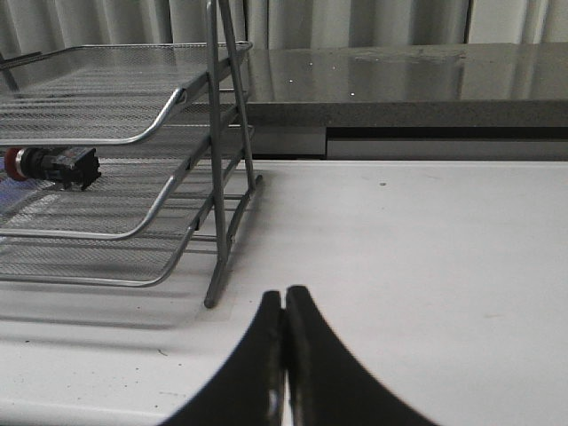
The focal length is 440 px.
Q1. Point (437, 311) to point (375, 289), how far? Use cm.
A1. 5.7

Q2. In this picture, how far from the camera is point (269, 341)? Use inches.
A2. 3.3

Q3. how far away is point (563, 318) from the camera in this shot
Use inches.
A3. 14.5

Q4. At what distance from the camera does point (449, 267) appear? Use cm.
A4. 43.7

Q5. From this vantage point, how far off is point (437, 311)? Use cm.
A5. 38.1

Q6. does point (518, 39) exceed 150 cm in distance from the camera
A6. No

